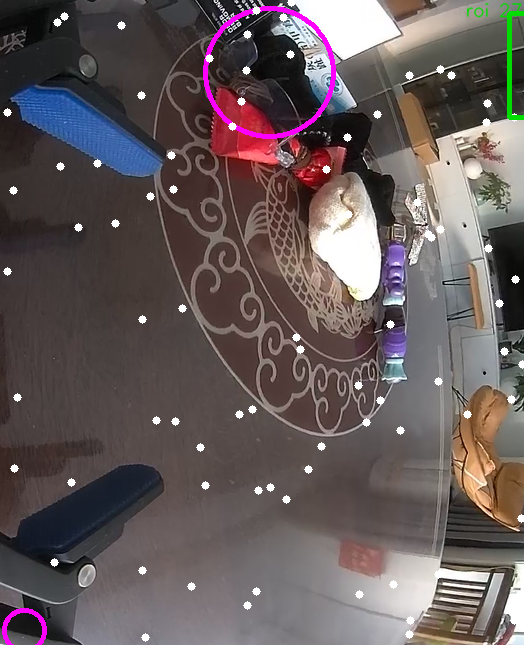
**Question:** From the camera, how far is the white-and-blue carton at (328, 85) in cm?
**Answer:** 25.3cm

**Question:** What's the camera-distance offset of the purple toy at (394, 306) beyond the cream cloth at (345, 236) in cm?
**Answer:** 8.7cm

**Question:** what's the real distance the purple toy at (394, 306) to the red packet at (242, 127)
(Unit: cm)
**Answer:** 20.1cm

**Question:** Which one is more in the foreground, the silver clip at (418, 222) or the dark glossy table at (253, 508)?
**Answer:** The dark glossy table

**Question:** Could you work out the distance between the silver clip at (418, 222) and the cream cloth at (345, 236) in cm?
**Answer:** 15.4cm

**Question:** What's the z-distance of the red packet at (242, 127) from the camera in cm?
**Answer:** 18.1cm

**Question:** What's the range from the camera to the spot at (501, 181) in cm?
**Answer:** 227.8cm

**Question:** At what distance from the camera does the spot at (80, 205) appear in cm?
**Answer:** 12.6cm

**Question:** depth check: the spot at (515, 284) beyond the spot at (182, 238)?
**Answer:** Yes

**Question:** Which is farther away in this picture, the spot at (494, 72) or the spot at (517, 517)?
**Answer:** The spot at (494, 72)

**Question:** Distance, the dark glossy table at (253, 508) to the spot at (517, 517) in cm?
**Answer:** 220.5cm

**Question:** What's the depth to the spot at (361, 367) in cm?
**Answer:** 28.0cm

